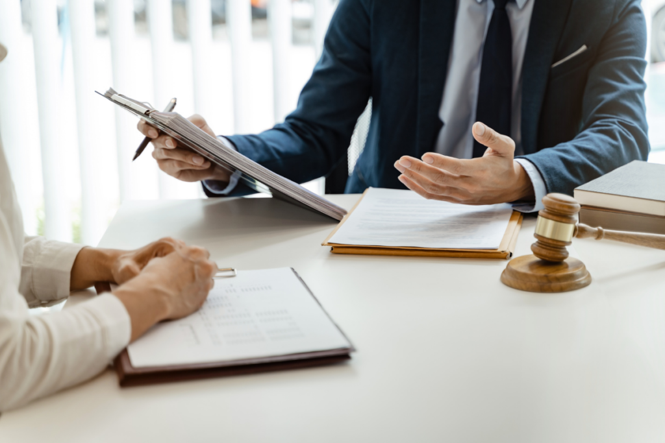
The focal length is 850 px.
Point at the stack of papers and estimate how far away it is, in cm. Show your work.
Position in the image: (422, 225)
Opposite edges: (338, 225), (518, 226)
Apparent size = √((518 − 338)² + (226 − 225)²) = 180 px
Physical size ≈ 22.7 cm
Depth = focal length × physical size / apparent size = 850 × 22.7 / 180 = 107.2 cm
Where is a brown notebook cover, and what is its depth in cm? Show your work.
Position in the image: (218, 366)
Opposite edges: (114, 364), (350, 357)
Apparent size = √((350 − 114)² + (364 − 357)²) = 236 px
Physical size ≈ 20.2 cm
Depth = focal length × physical size / apparent size = 850 × 20.2 / 236 = 72.8 cm
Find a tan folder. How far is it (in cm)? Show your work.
Position in the image: (431, 252)
Opposite edges: (321, 244), (517, 240)
Apparent size = √((517 − 321)² + (244 − 240)²) = 196 px
Physical size ≈ 22.8 cm
Depth = focal length × physical size / apparent size = 850 × 22.8 / 196 = 98.9 cm
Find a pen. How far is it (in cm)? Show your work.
Position in the image: (147, 138)
Opposite edges: (132, 161), (175, 99)
Apparent size = √((175 − 132)² + (161 − 99)²) = 75 px
Physical size ≈ 10.1 cm
Depth = focal length × physical size / apparent size = 850 × 10.1 / 75 = 114.5 cm
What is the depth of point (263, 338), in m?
0.758
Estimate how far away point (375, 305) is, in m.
0.853
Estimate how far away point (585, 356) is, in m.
0.763
